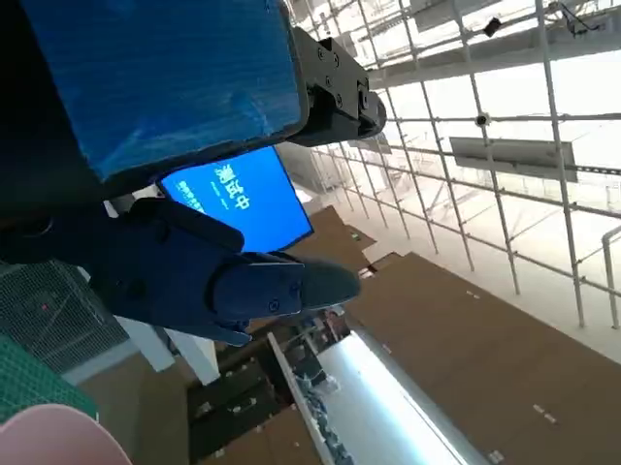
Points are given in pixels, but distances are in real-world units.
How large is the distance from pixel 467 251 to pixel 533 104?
61.35 inches

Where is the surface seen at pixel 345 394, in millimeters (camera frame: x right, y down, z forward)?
(272, 1186, 2810)

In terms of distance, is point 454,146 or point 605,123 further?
point 454,146

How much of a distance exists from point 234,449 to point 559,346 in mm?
2204

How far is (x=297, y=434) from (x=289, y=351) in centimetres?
93.3

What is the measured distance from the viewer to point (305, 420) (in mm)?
2587

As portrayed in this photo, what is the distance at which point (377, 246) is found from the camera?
458.1 centimetres

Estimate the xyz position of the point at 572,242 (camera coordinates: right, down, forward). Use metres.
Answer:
(2.028, 0.059, 2.899)

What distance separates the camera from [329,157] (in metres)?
5.488

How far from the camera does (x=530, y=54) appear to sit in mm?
2488

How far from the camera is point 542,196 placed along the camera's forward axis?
3.037m

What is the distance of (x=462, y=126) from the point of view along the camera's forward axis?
11.421ft

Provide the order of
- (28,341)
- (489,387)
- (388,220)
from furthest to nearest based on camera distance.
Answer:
(388,220)
(489,387)
(28,341)

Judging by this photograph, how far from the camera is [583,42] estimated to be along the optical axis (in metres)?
2.138

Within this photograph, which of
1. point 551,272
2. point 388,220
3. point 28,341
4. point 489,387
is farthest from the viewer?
point 388,220

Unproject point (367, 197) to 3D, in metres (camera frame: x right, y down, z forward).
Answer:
(0.803, -0.525, 5.278)

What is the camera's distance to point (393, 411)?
2556mm

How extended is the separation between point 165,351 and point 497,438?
1.803 metres

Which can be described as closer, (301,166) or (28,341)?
(28,341)

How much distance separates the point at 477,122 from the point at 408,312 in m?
1.718

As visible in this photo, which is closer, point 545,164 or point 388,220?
point 545,164

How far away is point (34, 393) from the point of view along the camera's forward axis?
1.427ft

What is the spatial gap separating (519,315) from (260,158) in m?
2.359
